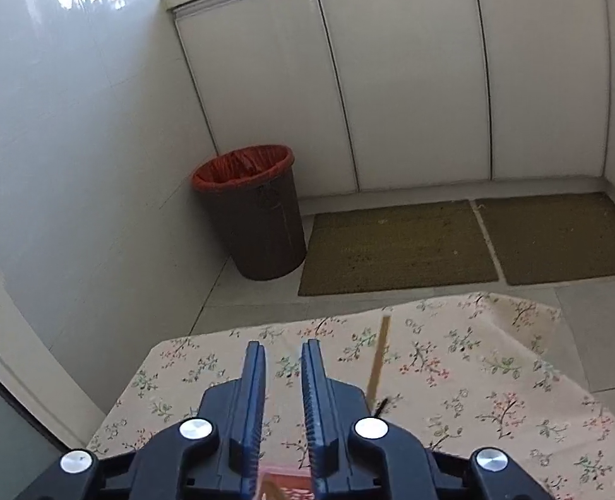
the surface at column 192, row 94 distance from viewpoint	101.0 cm
camera-to-surface at column 146, row 200 distance	79.5 cm
sensor-to-surface at column 115, row 413 distance	43.0 cm
